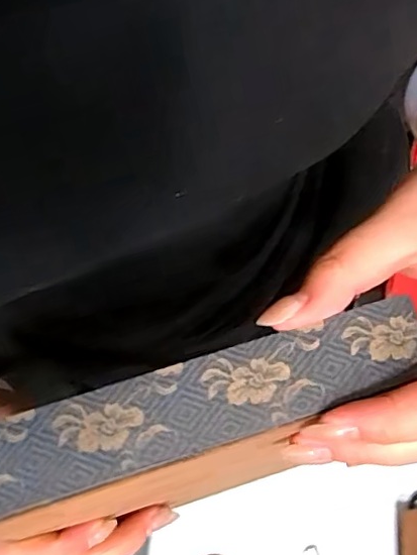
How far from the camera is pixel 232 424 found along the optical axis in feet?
0.61

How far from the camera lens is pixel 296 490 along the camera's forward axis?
693 millimetres

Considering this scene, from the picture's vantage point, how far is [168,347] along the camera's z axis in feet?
1.32

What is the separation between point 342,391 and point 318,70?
112 mm

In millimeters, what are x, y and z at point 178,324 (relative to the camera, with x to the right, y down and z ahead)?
(-20, 31, 379)

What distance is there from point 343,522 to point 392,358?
1.829ft

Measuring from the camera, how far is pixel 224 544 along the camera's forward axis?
2.215 feet

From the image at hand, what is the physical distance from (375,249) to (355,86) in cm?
6.4

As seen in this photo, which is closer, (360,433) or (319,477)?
(360,433)

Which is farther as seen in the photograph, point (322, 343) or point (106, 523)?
point (106, 523)

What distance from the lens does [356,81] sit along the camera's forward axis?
218 millimetres

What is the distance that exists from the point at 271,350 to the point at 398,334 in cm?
4.5

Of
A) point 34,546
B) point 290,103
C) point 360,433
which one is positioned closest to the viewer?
point 360,433

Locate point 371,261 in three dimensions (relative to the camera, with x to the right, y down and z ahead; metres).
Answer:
(0.056, -0.005, 0.200)

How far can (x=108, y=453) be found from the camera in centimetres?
18.4

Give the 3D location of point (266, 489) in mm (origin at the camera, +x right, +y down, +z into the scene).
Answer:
(71, 262, 695)

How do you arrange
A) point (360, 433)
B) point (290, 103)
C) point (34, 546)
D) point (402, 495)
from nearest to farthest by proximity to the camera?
point (360, 433) < point (290, 103) < point (34, 546) < point (402, 495)

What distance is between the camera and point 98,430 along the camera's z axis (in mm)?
187

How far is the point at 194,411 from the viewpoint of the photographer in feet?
0.62

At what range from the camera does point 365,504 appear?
2.238 ft

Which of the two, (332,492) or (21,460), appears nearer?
(21,460)

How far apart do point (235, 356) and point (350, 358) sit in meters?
0.04

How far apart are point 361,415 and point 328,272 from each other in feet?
0.16
